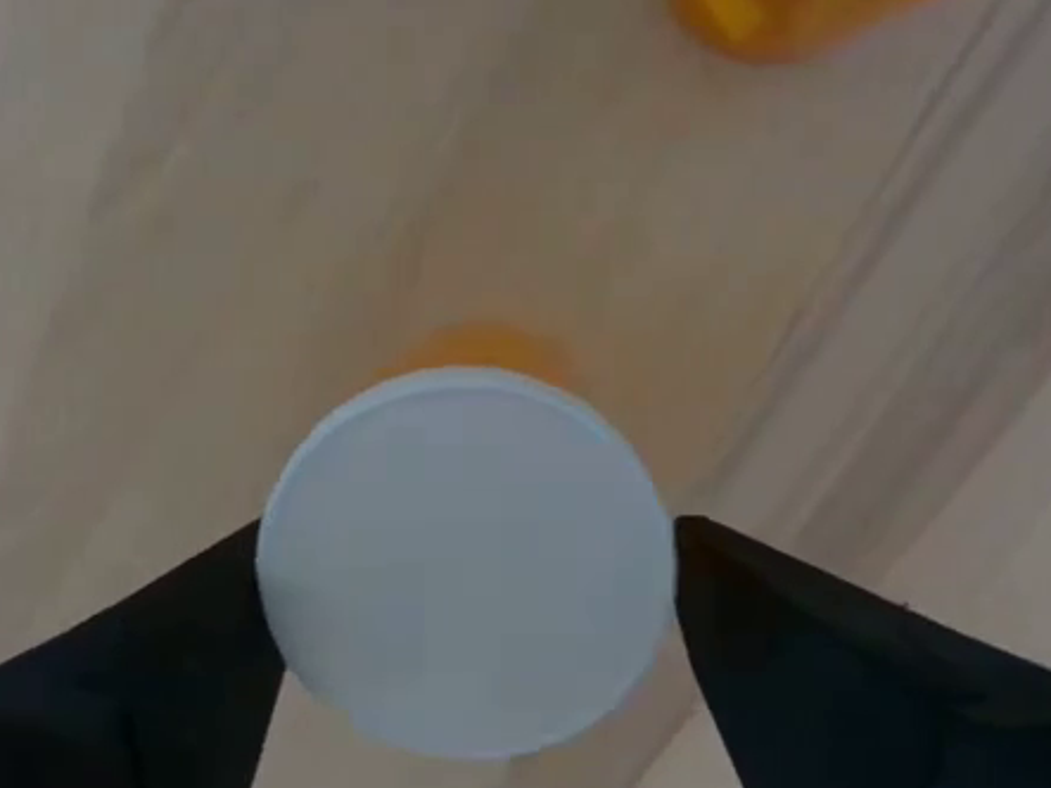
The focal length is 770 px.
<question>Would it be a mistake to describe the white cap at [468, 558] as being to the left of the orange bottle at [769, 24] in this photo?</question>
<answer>No.</answer>
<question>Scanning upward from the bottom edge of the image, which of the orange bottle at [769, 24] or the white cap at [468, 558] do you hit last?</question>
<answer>The orange bottle.</answer>
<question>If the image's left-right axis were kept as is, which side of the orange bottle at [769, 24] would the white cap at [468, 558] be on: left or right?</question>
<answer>Left.</answer>
